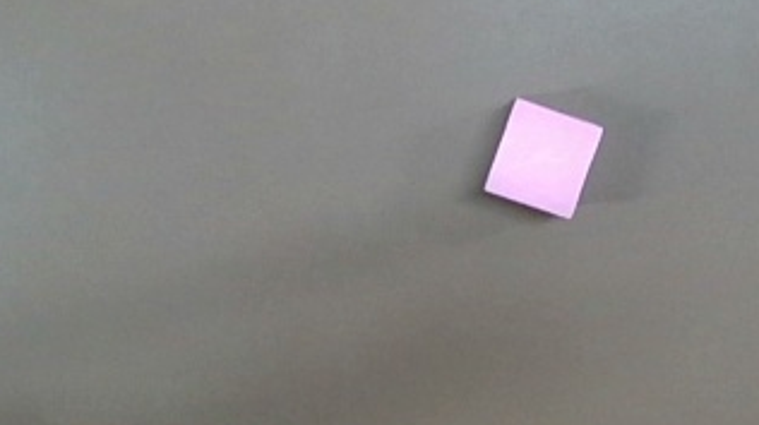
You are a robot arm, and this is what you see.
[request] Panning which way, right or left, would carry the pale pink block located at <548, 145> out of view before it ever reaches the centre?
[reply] left
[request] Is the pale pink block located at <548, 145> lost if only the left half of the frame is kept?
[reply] yes
